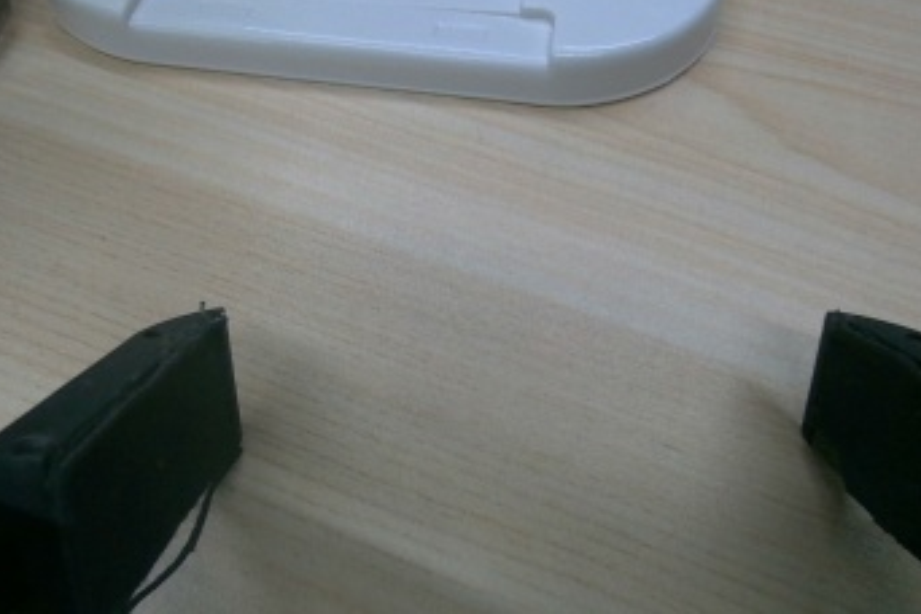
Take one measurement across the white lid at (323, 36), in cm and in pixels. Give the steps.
Real span ≈ 14.5 cm
Edge pixels: (76, 36), (709, 36)
Span in the image = 709 − 76 = 633 px
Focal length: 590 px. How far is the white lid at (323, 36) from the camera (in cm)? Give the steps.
Depth = focal length × real span ÷ span in the image = 590 × 14.5 ÷ 633 = 13.5 cm
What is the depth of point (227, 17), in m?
0.129
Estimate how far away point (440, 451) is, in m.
0.096
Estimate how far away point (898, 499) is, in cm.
6.9
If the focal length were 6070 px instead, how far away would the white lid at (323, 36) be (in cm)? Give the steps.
Depth = focal length × real span ÷ span in the image = 6070 × 14.5 ÷ 633 = 139.0 cm
